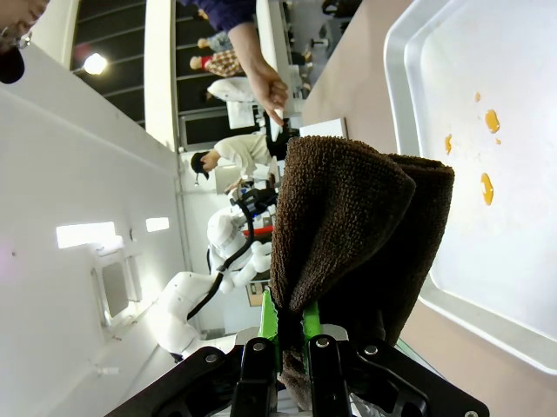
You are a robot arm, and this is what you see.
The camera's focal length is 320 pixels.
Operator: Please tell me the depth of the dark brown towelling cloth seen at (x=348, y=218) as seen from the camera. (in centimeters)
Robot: approximately 11.3 centimeters
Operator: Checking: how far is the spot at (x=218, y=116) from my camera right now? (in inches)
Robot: approximately 212.6 inches
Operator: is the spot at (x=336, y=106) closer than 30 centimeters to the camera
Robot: no
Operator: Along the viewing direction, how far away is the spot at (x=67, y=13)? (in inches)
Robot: approximately 141.1 inches
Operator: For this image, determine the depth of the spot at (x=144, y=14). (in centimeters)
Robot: approximately 460.8 centimeters
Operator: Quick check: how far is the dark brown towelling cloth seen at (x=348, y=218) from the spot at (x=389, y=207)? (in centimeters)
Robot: approximately 1.5 centimeters
